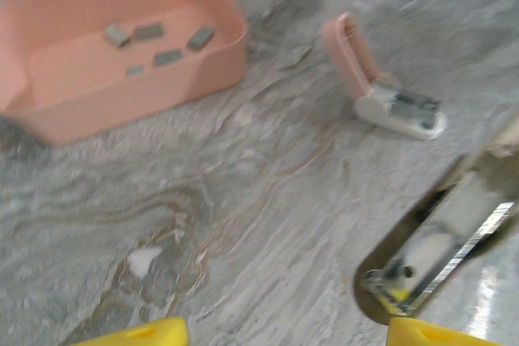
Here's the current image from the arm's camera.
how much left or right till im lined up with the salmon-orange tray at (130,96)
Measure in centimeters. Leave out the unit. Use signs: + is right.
-11.1
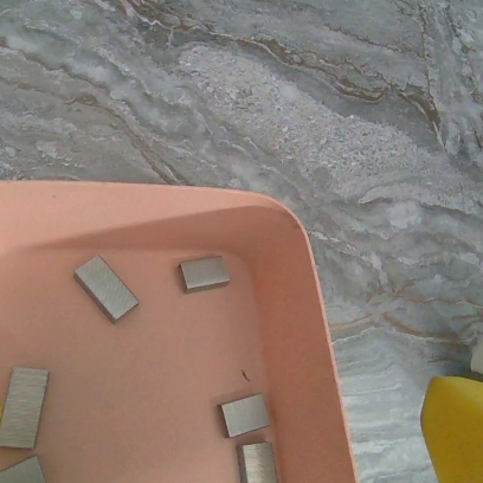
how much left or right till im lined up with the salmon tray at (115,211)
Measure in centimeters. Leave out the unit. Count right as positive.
-3.5
